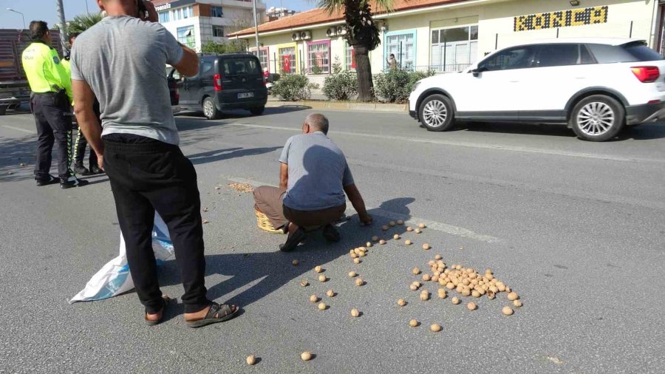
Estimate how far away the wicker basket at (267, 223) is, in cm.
449.2
